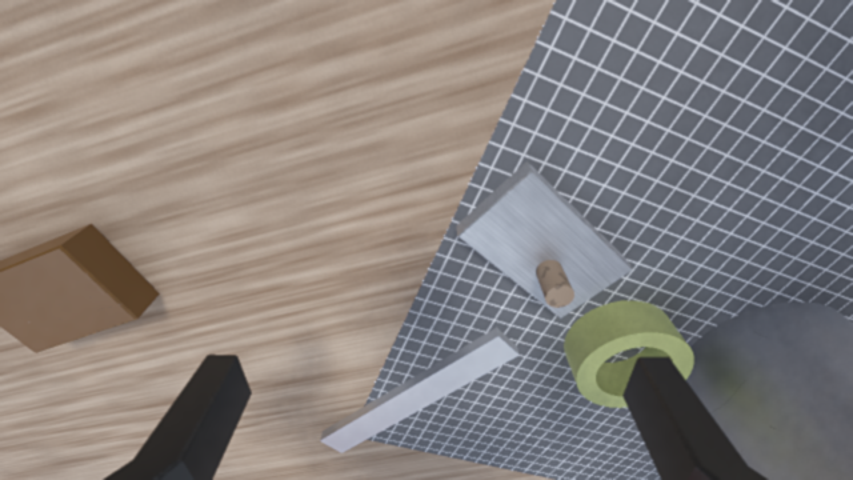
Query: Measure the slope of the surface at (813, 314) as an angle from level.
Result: 89 degrees.
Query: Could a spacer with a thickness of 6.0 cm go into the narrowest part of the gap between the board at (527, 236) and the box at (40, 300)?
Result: Yep.
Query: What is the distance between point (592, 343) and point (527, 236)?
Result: 5.8 cm.
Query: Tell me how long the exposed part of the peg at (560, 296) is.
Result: 1.5 cm.
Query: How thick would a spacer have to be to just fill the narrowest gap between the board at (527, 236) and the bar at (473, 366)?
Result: 2.6 cm.
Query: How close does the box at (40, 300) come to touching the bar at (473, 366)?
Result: 11.2 cm.
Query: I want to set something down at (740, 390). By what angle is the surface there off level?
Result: 89 degrees.
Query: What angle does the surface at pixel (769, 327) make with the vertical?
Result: 1 degree.
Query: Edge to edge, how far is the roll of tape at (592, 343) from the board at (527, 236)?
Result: 1.3 cm.
